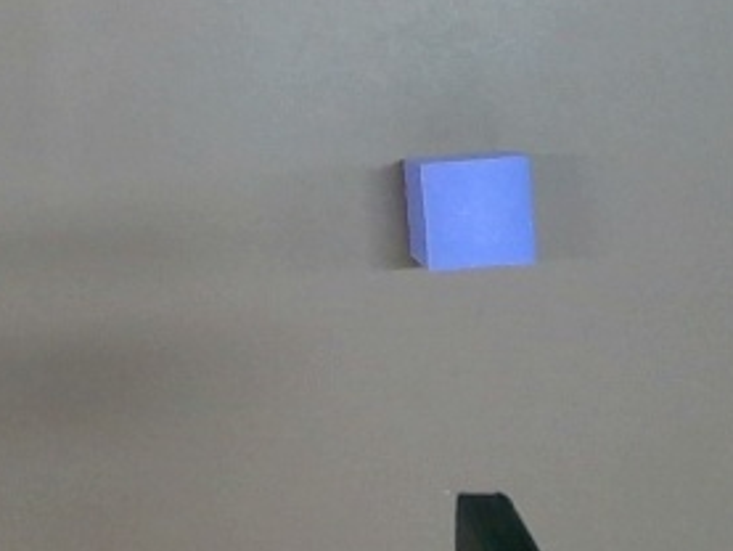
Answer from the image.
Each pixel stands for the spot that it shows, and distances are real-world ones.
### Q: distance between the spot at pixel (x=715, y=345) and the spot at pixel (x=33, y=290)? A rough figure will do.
419 mm.

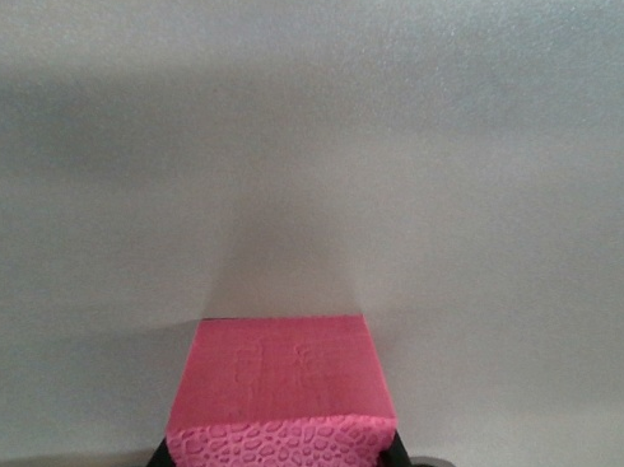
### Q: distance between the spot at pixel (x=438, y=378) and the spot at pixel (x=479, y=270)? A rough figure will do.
47 mm.

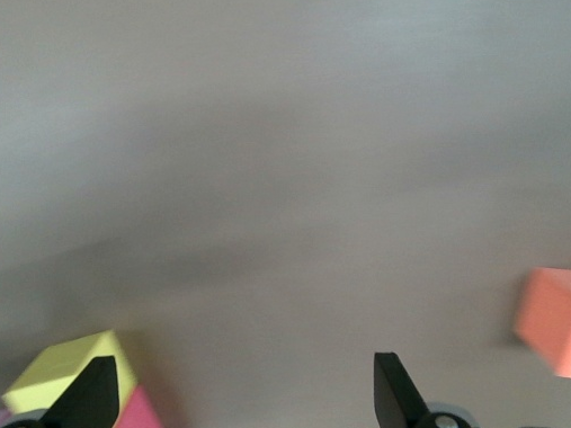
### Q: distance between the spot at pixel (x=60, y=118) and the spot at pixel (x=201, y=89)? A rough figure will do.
112 mm.

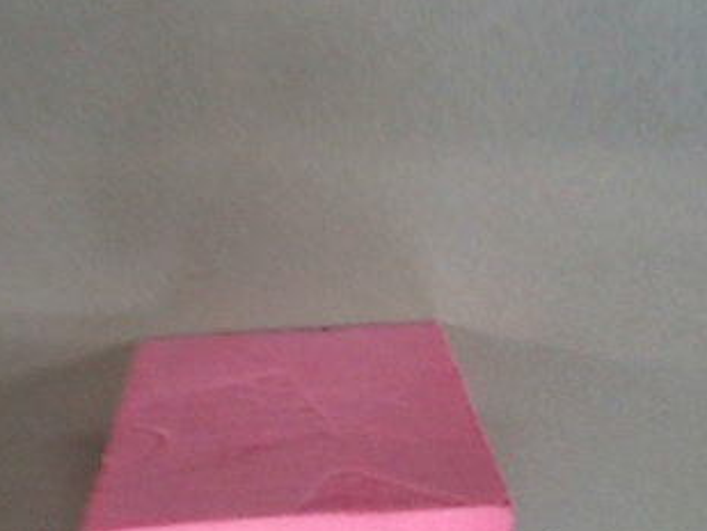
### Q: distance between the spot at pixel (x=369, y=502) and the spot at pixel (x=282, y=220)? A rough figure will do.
59 mm.

